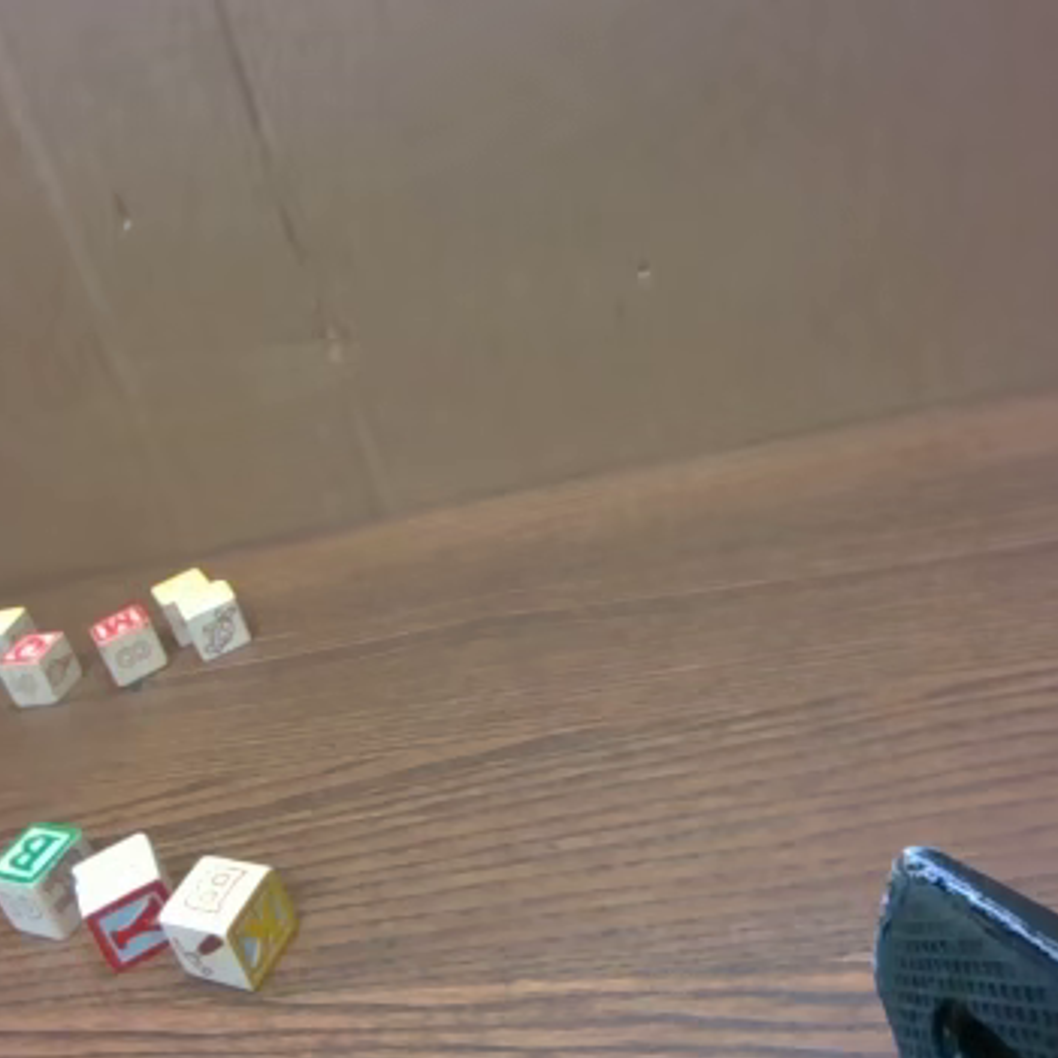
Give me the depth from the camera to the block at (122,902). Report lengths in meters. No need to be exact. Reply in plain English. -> The estimated depth of the block at (122,902) from the camera is 0.35 meters.
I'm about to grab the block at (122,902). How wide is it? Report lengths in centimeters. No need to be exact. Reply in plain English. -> The breadth of the block at (122,902) is about 3 centimeters.
